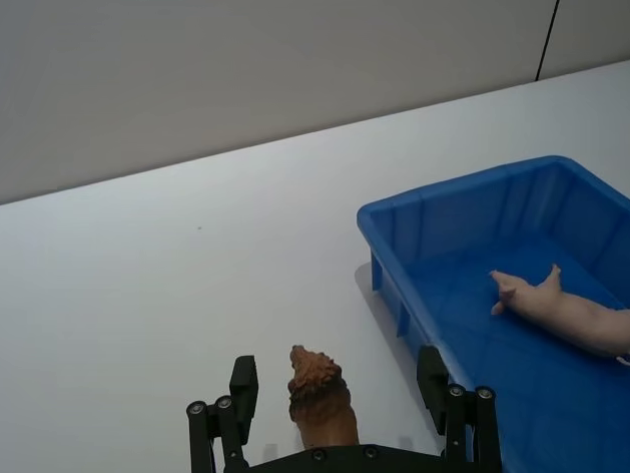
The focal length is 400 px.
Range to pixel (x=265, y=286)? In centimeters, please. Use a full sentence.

The range from the camera to pixel (x=265, y=286) is 32.6 centimeters.

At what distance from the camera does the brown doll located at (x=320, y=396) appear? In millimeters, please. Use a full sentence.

Measured from the camera, the brown doll located at (x=320, y=396) is 188 millimeters away.

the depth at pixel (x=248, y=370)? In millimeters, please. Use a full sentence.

Seen from the camera, pixel (x=248, y=370) lies at a depth of 172 millimeters.

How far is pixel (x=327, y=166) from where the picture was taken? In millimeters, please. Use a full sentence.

The distance from the camera to pixel (x=327, y=166) is 441 millimeters.

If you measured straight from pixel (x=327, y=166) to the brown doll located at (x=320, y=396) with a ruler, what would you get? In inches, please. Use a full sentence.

Measured point to point, pixel (x=327, y=166) and the brown doll located at (x=320, y=396) are 11.6 inches apart.

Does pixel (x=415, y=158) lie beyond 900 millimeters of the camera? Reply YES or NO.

NO

